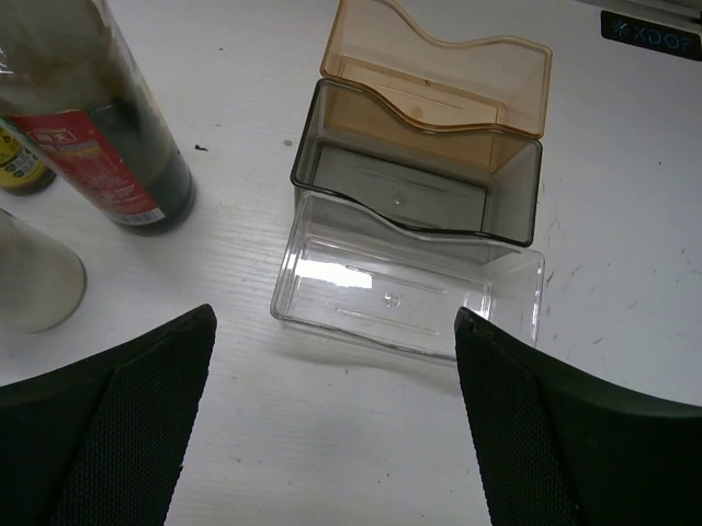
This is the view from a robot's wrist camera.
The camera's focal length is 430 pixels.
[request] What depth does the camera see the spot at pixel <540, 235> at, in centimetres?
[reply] 35.2cm
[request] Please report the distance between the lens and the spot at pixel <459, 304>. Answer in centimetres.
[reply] 32.6cm
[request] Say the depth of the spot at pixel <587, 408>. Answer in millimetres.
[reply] 67mm
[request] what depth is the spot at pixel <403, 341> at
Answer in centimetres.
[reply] 31.3cm
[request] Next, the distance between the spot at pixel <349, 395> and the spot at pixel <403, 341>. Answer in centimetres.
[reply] 5.4cm
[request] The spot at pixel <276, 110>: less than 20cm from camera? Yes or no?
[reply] No
